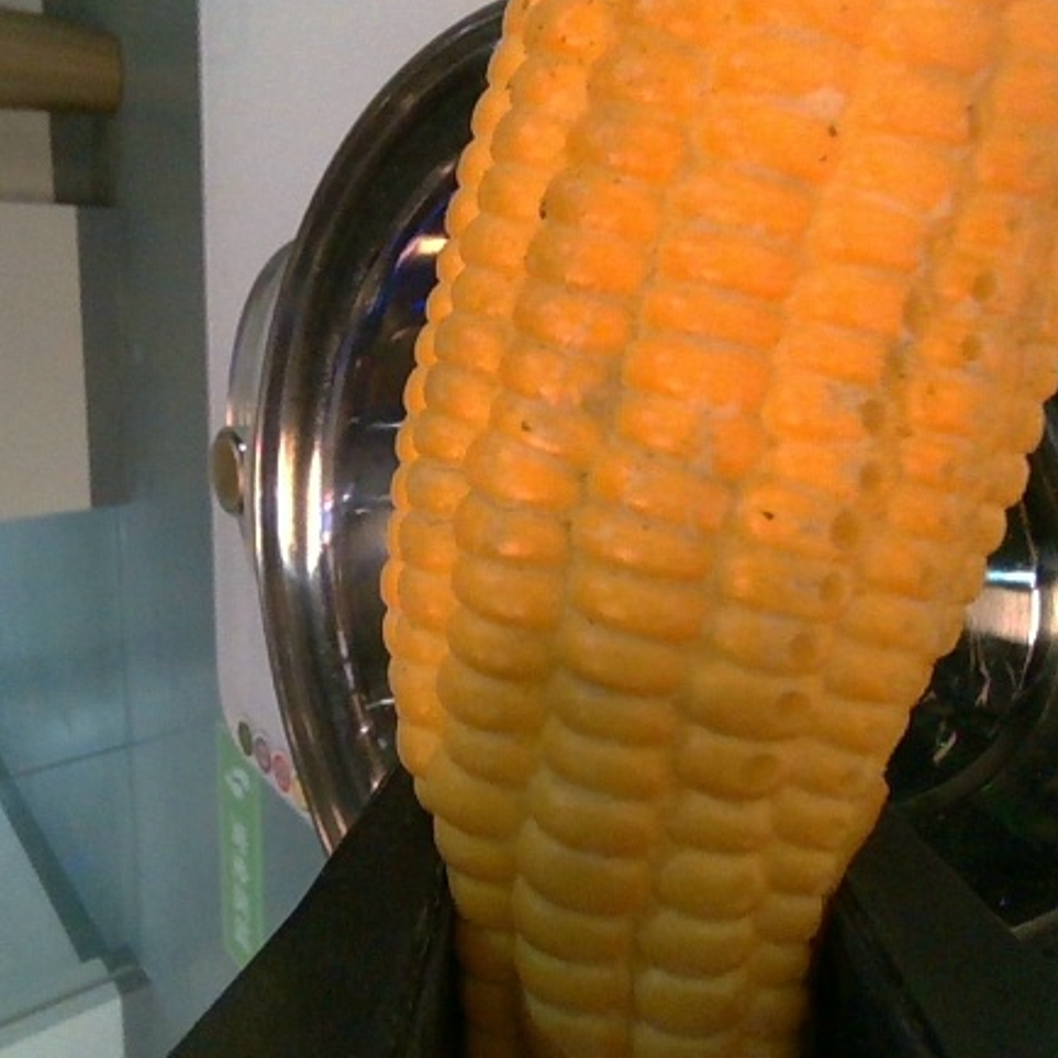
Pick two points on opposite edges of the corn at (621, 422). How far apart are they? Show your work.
Physical span ≈ 4.4 cm
Edges: (413, 373), (1008, 515)
Span in pixels = √((1008 − 413)² + (515 − 373)²) = 612 px
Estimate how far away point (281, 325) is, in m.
0.28
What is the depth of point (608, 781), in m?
0.07
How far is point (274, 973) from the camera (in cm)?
6.1
